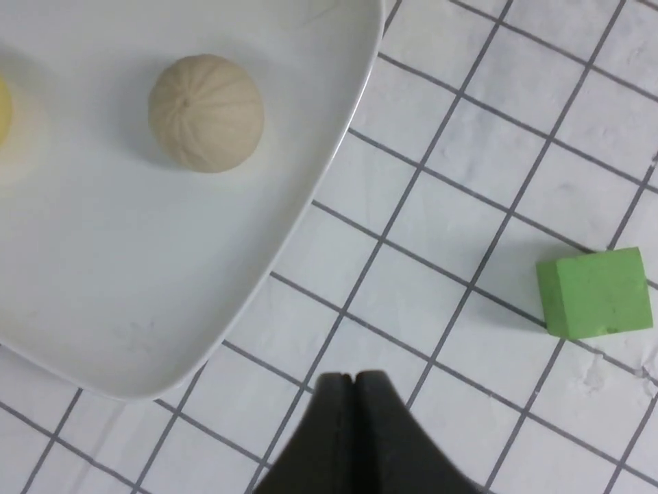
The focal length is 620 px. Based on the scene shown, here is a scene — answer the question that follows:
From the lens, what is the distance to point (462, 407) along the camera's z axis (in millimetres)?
296

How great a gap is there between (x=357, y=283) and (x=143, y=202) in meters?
0.11

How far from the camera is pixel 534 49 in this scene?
314 millimetres

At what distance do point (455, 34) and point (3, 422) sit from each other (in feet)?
0.98

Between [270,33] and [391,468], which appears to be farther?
[270,33]

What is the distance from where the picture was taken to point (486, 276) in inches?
11.90

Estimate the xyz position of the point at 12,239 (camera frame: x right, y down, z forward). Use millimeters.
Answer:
(-157, -4, 309)

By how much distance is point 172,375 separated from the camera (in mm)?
289

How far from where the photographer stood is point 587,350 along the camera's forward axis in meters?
0.29

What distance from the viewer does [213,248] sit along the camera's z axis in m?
0.30

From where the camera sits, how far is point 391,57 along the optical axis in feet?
1.05

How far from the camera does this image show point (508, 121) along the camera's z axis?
12.24 inches

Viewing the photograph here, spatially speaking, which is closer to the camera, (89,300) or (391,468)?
(391,468)

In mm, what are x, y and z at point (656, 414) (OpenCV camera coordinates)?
(152, 78, 289)

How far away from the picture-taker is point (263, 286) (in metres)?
0.31

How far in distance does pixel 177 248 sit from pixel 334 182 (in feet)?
0.28

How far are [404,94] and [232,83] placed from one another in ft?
0.30

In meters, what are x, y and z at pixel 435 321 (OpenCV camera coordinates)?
(0.052, 0.036, 0.301)

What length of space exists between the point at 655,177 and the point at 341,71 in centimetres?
16.0

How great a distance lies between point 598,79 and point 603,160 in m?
0.04
